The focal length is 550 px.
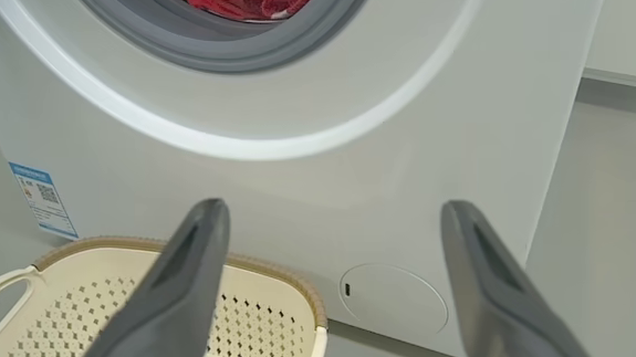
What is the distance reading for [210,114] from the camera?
1.504ft

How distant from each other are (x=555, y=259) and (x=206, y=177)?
42.6 centimetres

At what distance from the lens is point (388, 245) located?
1.483 ft

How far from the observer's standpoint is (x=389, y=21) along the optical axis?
0.352m

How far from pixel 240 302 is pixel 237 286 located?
17 millimetres

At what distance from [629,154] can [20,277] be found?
802mm

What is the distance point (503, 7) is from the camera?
30.4 centimetres

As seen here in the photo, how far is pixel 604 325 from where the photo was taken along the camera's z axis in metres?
0.575

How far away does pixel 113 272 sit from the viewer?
1.641 feet

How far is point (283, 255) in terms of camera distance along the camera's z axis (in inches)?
20.01

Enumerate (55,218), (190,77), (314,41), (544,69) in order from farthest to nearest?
(55,218), (190,77), (314,41), (544,69)

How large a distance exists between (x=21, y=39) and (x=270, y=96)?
232mm

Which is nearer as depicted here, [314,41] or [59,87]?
[314,41]

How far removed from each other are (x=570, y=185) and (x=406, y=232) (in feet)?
1.393

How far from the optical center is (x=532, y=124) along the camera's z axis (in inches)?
13.47

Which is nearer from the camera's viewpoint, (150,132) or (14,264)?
(150,132)

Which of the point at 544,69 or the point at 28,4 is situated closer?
the point at 544,69

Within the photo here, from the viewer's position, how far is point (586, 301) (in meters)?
0.601

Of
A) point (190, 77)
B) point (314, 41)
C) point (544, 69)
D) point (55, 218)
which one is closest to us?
point (544, 69)

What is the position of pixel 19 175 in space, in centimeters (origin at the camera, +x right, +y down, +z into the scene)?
(-32.8, -0.4, 59.3)

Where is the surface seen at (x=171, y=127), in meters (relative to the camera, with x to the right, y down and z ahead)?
(-0.129, -0.045, 0.482)

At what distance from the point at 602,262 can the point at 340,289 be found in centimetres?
34.0

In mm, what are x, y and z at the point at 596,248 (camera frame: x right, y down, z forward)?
(338, 84, 664)
